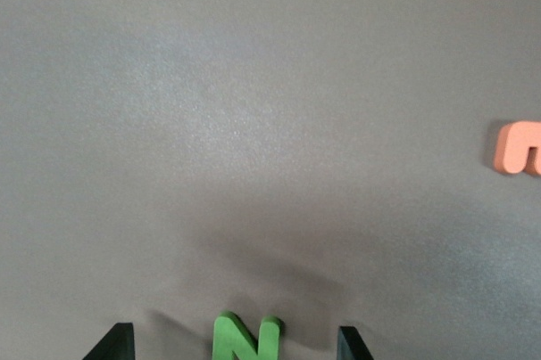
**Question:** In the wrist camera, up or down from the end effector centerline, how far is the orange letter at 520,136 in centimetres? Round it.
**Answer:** 9 centimetres up

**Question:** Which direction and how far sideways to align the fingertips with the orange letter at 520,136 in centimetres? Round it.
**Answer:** 11 centimetres to the right

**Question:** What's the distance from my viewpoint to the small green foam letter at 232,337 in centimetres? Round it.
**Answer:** 15 centimetres

